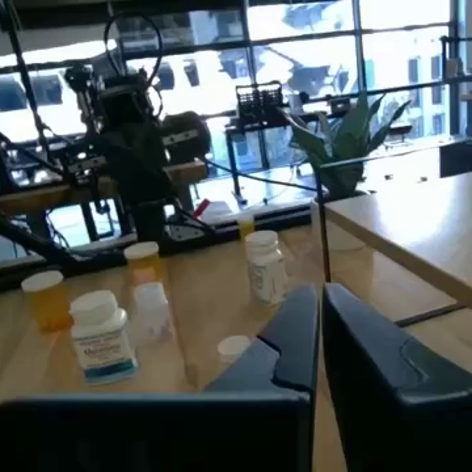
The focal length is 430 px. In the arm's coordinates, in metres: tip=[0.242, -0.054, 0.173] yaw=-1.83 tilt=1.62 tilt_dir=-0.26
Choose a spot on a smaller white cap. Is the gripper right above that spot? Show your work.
Smaller white cap: at (95, 307)
Going straight down, the gripper lands at: (344, 458)
Error right in the image ≈ -0.207 m
Error up in the image ≈ 0.261 m
Image right, in the arm's axes = (cos(yaw), sin(yaw)) = (cos(-1.83), sin(-1.83)) = (-0.256, -0.967)
Image up, in the arm's axes = (-sin(yaw), cos(yaw)) = (0.967, -0.256)
Move = error right × image right + error up × image up = -0.207 × (-0.256, -0.967) + 0.261 × (0.967, -0.256) = (0.305, 0.133) m
Goal = tip + move = (0.242, -0.054) + (0.305, 0.133) = (0.547, 0.079) m
Length of the move = √(0.305² + 0.133²) = 0.333 m
Lined up (within 0.02 m)? 0.333 ≥ 0.02, so no
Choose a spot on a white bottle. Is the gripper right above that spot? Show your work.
White bottle: at (102, 348)
Going straight down, the gripper lands at: (344, 458)
Error right in the image ≈ -0.205 m
Error up in the image ≈ 0.253 m
Image right, in the arm's axes = (cos(yaw), sin(yaw)) = (cos(-1.83), sin(-1.83)) = (-0.256, -0.967)
Image up, in the arm's axes = (-sin(yaw), cos(yaw)) = (0.967, -0.256)
Move = error right × image right + error up × image up = -0.205 × (-0.256, -0.967) + 0.253 × (0.967, -0.256) = (0.297, 0.133) m
Goal = tip + move = (0.242, -0.054) + (0.297, 0.133) = (0.539, 0.079) m
Length of the move = √(0.297² + 0.133²) = 0.325 m
Lined up (within 0.02 m)? 0.325 ≥ 0.02, so no
